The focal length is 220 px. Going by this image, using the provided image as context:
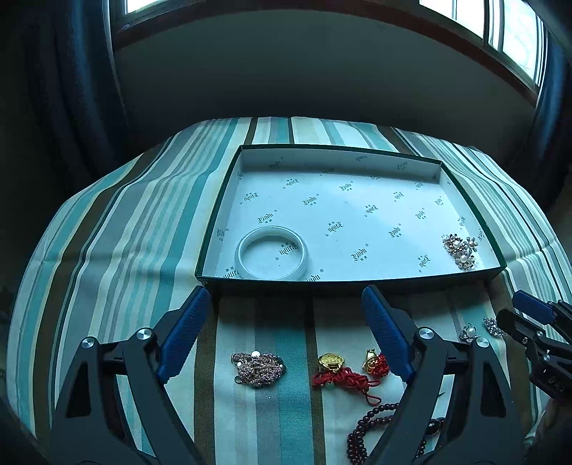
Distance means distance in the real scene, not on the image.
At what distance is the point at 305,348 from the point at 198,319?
0.320ft

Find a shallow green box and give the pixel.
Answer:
[350,280]

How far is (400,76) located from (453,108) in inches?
11.59

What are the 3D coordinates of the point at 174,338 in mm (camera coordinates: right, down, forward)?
(-44, 42, 71)

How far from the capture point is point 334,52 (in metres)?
0.51

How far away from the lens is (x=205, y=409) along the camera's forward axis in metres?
0.12

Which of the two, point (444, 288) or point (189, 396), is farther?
point (444, 288)

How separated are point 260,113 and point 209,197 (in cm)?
54.8

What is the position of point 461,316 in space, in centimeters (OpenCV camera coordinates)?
(18.1, 8.7, 16.0)

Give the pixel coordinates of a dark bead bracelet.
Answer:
[375, 421]

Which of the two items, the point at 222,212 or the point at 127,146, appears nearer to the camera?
the point at 222,212

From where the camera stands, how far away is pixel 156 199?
27.2 centimetres

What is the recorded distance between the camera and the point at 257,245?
219 mm

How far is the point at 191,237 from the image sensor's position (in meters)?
0.23

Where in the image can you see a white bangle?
[271,254]

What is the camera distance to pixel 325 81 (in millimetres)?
594

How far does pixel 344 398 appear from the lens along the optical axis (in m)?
0.13

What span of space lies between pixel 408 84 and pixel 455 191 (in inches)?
23.03

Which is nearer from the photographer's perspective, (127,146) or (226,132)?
(226,132)

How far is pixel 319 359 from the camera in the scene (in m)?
0.14
